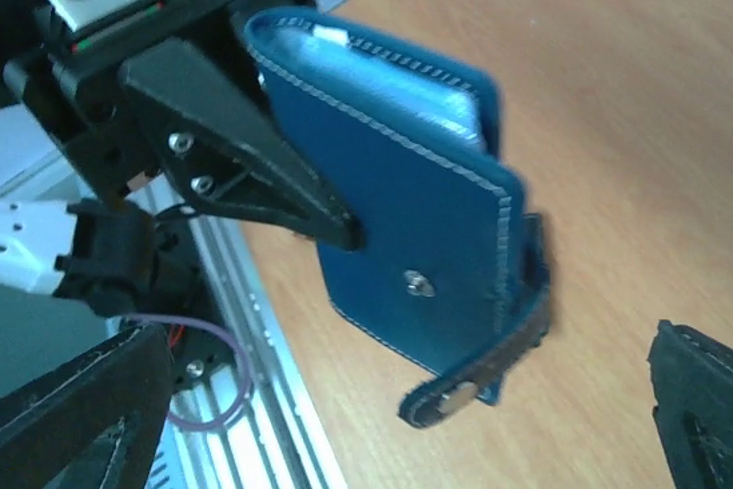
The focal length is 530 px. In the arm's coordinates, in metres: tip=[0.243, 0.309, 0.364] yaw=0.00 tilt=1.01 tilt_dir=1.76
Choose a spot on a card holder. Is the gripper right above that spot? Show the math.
Card holder: pixel (446, 281)
Where the gripper would land: (442, 376)
Error right in the picture ≈ 0.002 m
Error up in the picture ≈ 0.022 m
Picture right, in the arm's axes = (cos(yaw), sin(yaw)) = (cos(0.00), sin(0.00)) = (1.000, 0.000)
Picture up, in the arm's axes = (-sin(yaw), cos(yaw)) = (0.000, 1.000)
Move = error right × picture right + error up × picture up = 0.002 × (1.000, 0.000) + 0.022 × (0.000, 1.000) = (0.002, 0.022) m
New position = tip + move = (0.243, 0.309) + (0.002, 0.022) = (0.245, 0.331) m
Length of the move = √(0.002² + 0.022²) = 0.022 m
Lined up (within 0.02 m)? 0.022 ≥ 0.02, so no
